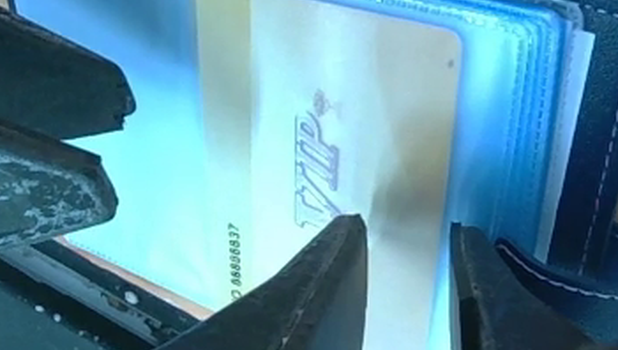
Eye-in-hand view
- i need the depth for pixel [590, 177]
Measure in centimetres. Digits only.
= 12.6
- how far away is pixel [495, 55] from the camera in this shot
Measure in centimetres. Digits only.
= 12.5
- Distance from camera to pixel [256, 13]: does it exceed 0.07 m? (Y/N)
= Y
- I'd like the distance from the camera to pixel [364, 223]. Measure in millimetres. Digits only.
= 157
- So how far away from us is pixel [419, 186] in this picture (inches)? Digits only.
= 5.7
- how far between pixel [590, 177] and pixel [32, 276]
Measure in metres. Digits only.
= 0.216
